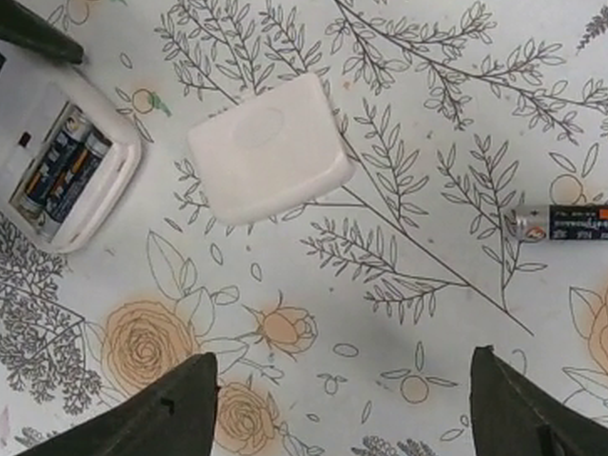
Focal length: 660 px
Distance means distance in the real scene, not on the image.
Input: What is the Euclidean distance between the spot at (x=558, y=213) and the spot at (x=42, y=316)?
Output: 7.5 inches.
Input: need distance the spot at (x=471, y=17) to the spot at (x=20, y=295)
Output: 7.5 inches.
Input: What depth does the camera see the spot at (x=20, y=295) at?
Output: 10.1 inches.
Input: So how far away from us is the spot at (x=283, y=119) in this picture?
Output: 8.1 inches.
